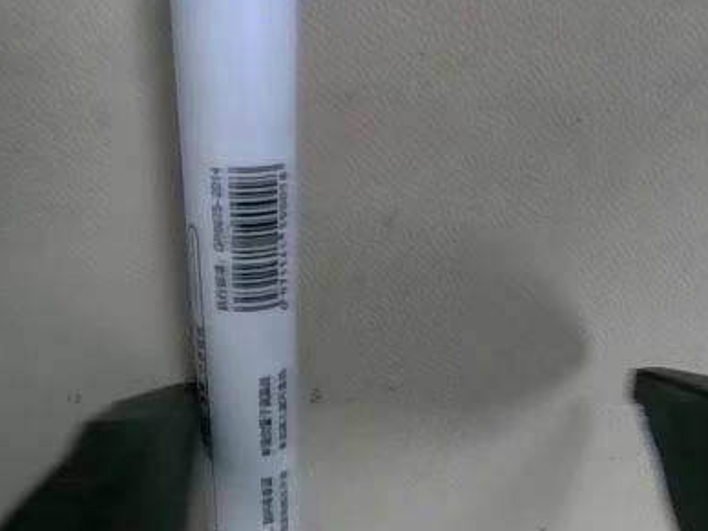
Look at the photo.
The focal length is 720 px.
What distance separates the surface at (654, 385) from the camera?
99 mm.

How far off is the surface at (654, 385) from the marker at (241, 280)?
58 mm.

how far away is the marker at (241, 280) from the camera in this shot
96 mm.

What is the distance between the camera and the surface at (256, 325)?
98 mm.

